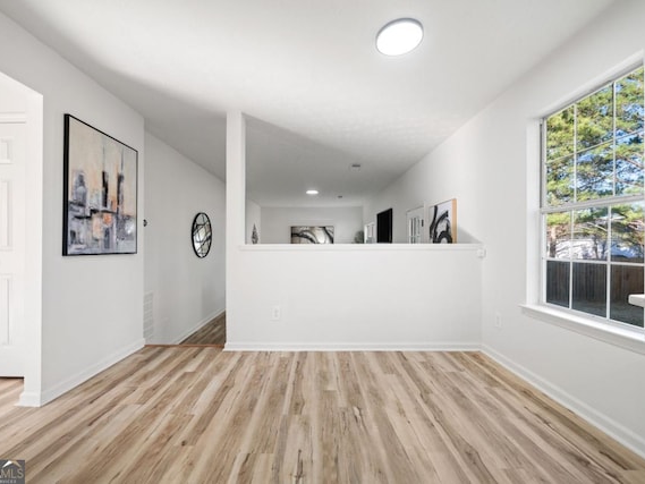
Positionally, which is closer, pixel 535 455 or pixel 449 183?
pixel 535 455

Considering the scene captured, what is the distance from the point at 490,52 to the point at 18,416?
364 cm

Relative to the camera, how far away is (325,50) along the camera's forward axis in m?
2.10

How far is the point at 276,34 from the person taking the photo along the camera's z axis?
6.35 feet

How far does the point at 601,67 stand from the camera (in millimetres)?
1801

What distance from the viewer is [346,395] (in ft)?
7.04

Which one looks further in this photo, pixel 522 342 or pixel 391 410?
pixel 522 342

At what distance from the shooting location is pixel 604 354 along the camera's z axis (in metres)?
1.77

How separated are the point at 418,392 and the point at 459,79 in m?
2.29

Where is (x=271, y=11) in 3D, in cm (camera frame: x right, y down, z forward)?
(-28, -125, 175)

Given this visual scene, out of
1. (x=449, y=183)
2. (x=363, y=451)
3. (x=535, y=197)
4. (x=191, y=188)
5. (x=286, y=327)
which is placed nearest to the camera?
(x=363, y=451)

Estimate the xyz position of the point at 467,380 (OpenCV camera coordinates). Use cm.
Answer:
(107, 102, 241)

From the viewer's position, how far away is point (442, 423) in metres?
1.81

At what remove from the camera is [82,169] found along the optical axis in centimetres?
231

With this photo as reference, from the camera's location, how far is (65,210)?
2.17 metres

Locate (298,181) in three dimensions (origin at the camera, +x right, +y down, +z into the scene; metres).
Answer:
(-0.48, -1.18, 6.33)

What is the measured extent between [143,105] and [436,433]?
3417 millimetres

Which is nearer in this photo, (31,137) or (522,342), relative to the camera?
(31,137)

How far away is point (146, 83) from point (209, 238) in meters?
3.43

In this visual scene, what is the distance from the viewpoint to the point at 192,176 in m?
4.94

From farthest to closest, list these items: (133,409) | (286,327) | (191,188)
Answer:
1. (191,188)
2. (286,327)
3. (133,409)

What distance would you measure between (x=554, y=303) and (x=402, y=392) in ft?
4.04

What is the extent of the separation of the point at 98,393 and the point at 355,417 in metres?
1.72
